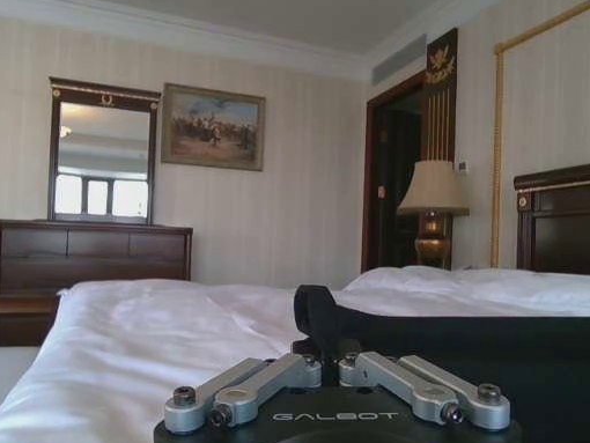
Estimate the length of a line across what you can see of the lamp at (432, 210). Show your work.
True size ~ 57.6 cm
Opposite edges: (416, 251), (452, 162)
Size in the image = sqrt((452 - 416)**2 + (251 - 162)**2) = 96 px
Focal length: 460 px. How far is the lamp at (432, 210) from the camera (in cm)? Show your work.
Depth = focal length * true size / size in the image = 460 * 57.6 / 96 = 276.0 cm
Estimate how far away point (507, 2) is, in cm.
262.1
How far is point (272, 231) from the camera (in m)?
3.77
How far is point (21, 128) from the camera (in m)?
3.10
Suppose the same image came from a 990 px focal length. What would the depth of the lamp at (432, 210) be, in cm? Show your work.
Depth = focal length * true size / size in the image = 990 * 57.6 / 96 = 594.0 cm
